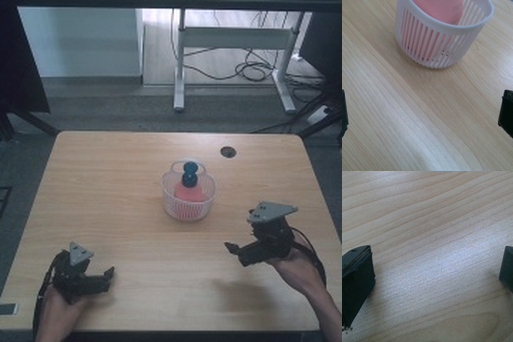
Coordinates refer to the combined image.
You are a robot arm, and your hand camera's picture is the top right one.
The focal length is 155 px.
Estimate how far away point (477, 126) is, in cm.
20.6
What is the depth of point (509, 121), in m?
0.08
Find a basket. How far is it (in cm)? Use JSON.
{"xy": [443, 35], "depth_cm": 17.1}
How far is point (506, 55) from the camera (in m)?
0.28
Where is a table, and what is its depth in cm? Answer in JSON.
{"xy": [375, 107], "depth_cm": 20.3}
